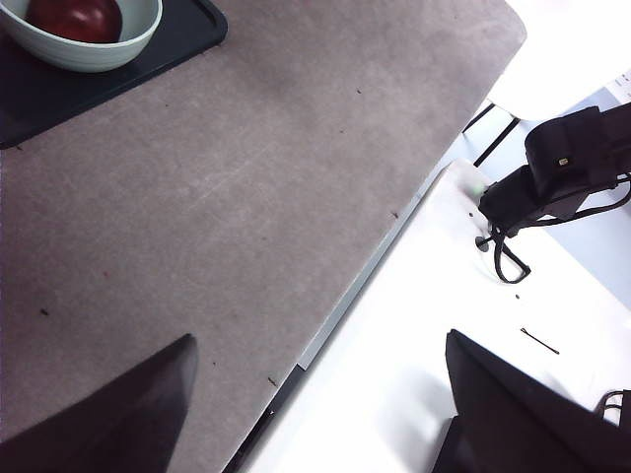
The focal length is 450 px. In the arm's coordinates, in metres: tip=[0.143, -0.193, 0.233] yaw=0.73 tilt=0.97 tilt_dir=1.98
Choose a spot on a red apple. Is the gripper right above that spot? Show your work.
Red apple: pixel (80, 20)
Going straight down, the gripper lands at: (189, 441)
Offset right in the picture ≈ -0.127 m
Offset up in the picture ≈ 0.264 m
Picture right, in the arm's axes = (cos(yaw), sin(yaw)) = (cos(0.73), sin(0.73)) = (0.745, 0.667)
Picture up, in the arm's axes = (-sin(yaw), cos(yaw)) = (-0.667, 0.745)
Move = offset right × picture right + offset up × picture up = -0.127 × (0.745, 0.667) + 0.264 × (-0.667, 0.745) = (-0.271, 0.112) m
New position = tip + move = (0.143, -0.193) + (-0.271, 0.112) = (-0.128, -0.081) m
Length of the move = √((-0.271)² + 0.112²) = 0.293 m
Lined up (within 0.02 m)? 0.293 ≥ 0.02, so no
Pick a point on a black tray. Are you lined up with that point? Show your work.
Black tray: pixel (42, 94)
Going straight down, the gripper lands at: (189, 441)
Offset right in the picture ≈ -0.145 m
Offset up in the picture ≈ 0.231 m
Picture right, in the arm's axes = (cos(yaw), sin(yaw)) = (cos(0.73), sin(0.73)) = (0.745, 0.667)
Picture up, in the arm's axes = (-sin(yaw), cos(yaw)) = (-0.667, 0.745)
Move = offset right × picture right + offset up × picture up = -0.145 × (0.745, 0.667) + 0.231 × (-0.667, 0.745) = (-0.262, 0.075) m
New position = tip + move = (0.143, -0.193) + (-0.262, 0.075) = (-0.119, -0.118) m
Length of the move = √((-0.262)² + 0.075²) = 0.273 m
Lined up (within 0.02 m)? 0.273 ≥ 0.02, so no
